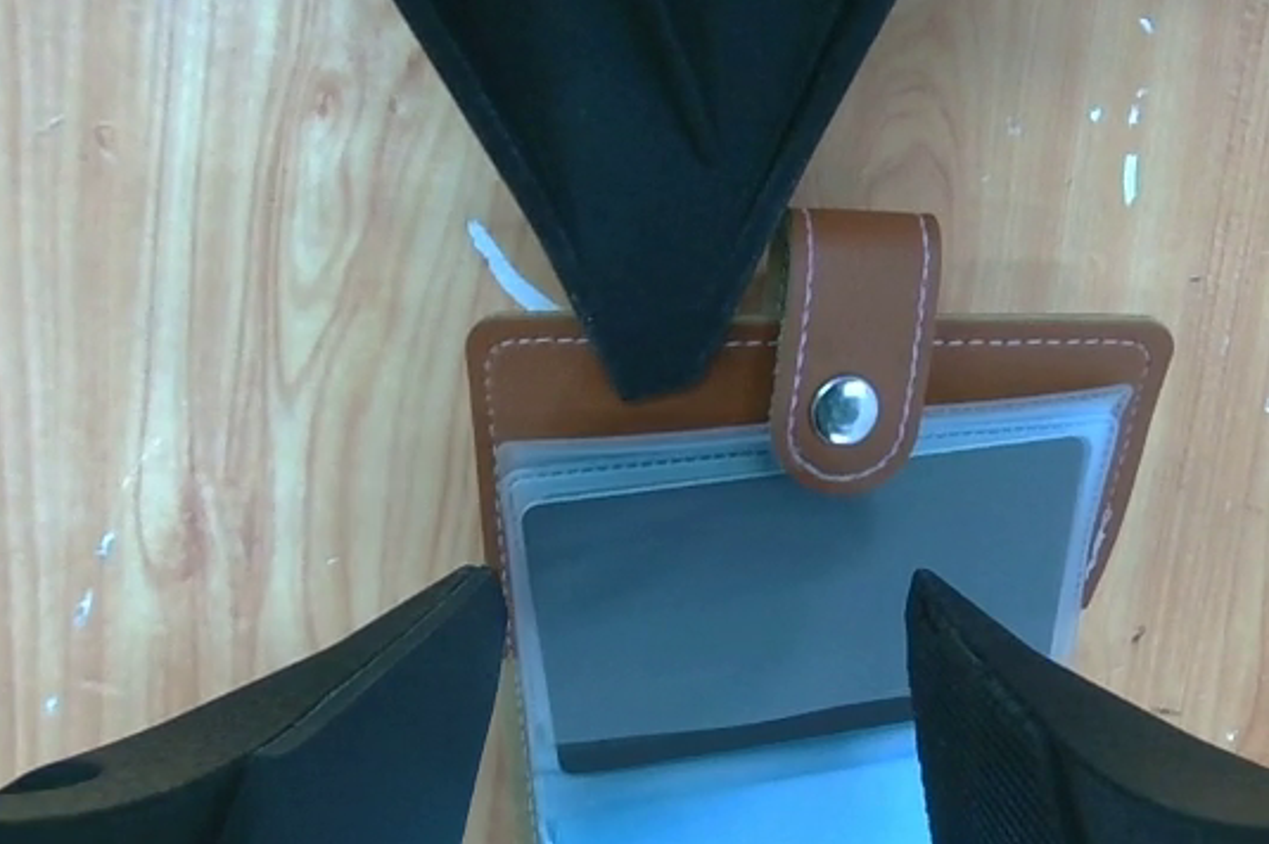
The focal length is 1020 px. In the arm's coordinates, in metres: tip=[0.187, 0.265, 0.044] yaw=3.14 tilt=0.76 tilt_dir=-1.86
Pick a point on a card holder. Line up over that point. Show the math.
Card holder: pixel (710, 536)
Where the gripper would land: (686, 585)
Error right in the image ≈ 0.003 m
Error up in the image ≈ 0.008 m
Image right, in the arm's axes = (cos(yaw), sin(yaw)) = (cos(3.14), sin(3.14)) = (-1.000, 0.002)
Image up, in the arm's axes = (-sin(yaw), cos(yaw)) = (-0.002, -1.000)
Move = error right × image right + error up × image up = 0.003 × (-1.000, 0.002) + 0.008 × (-0.002, -1.000) = (-0.003, -0.008) m
New position = tip + move = (0.187, 0.265) + (-0.003, -0.008) = (0.184, 0.257) m
Distance to move = √((-0.003)² + (-0.008)²) = 0.009 m
Already lined up (within 0.02 m)? 0.009 < 0.02, so yes
